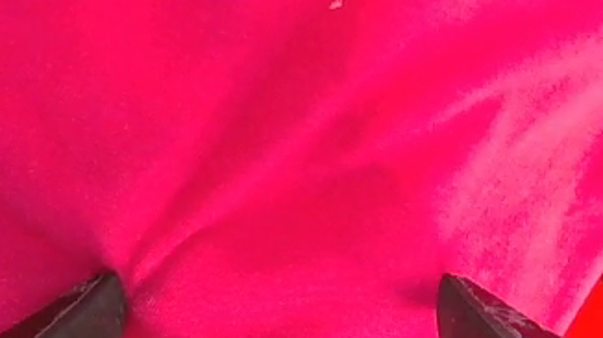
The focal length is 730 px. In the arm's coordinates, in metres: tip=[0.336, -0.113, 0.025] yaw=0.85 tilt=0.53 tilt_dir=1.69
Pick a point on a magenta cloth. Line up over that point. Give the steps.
Magenta cloth: at (243, 30)
Spot straight below the gripper: (263, 292)
Offset right in the picture ~ -0.002 m
Offset up in the picture ~ 0.053 m
Picture right, in the arm's axes = (cos(yaw), sin(yaw)) = (cos(0.85), sin(0.85)) = (0.660, 0.751)
Picture up, in the arm's axes = (-sin(yaw), cos(yaw)) = (-0.751, 0.660)
Move = offset right * picture right + offset up * picture up = -0.002 * (0.660, 0.751) + 0.053 * (-0.751, 0.660) = (-0.041, 0.033) m
Goal = tip + move = (0.336, -0.113) + (-0.041, 0.033) = (0.295, -0.080) m
Distance to move = sqrt((-0.041)**2 + 0.033**2) = 0.053 m
Already lined up (within 0.02 m)? 0.053 >= 0.02, so no
